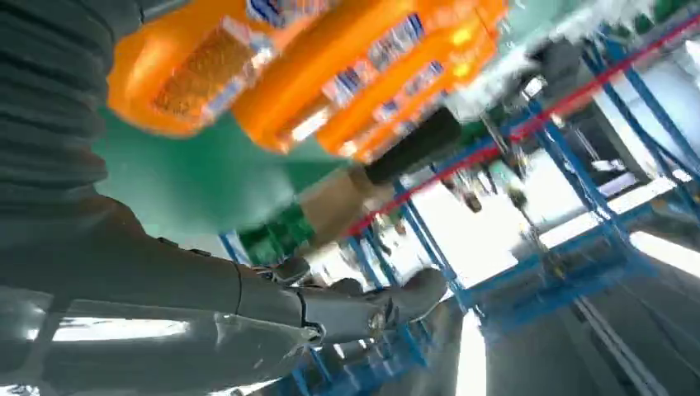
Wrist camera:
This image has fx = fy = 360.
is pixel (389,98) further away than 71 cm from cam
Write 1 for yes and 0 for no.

0

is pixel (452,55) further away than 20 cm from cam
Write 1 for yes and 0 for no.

1

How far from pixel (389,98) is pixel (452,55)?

About 9.1 cm.

